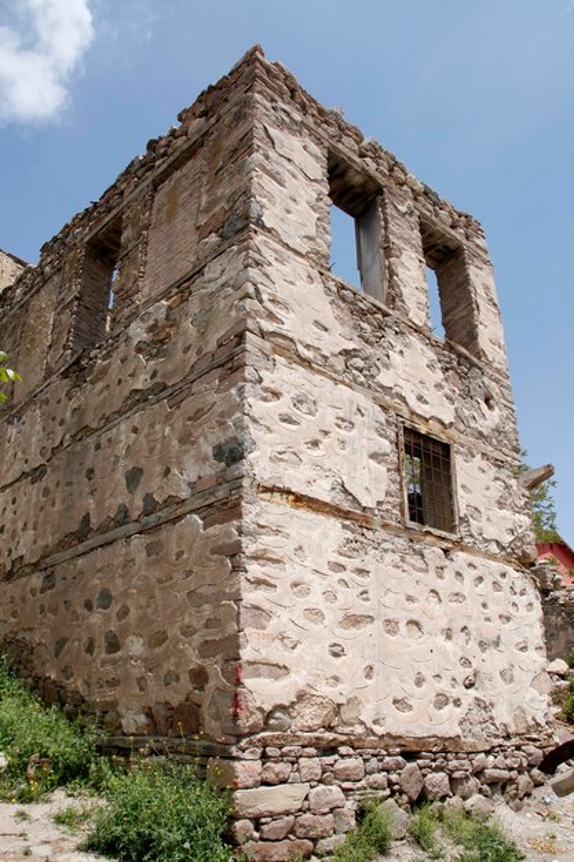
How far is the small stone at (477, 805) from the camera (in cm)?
587.1
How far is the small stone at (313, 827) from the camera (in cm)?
454.7
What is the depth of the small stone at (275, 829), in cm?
434.4
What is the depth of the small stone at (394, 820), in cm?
506.6
